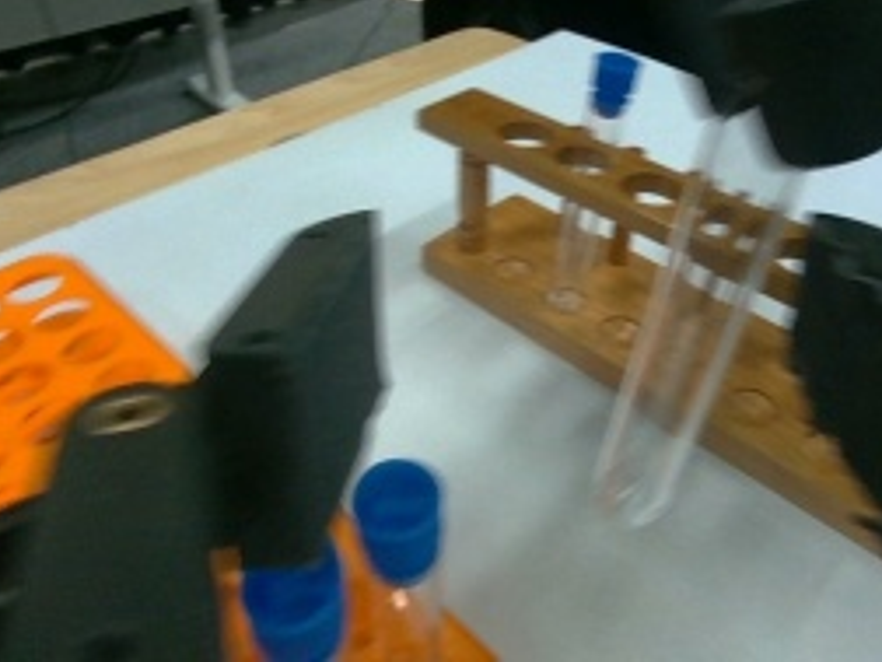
Q1. How long is the blue cap @ (397, 495) in actual size?
A. 5.6 cm
B. 2.0 cm
C. 3.4 cm
D. 9.2 cm
A1. B.

Q2. need width of the blue cap @ (397, 495)
A. 12.7 cm
B. 2.8 cm
C. 6.0 cm
D. 1.3 cm
A2. D.

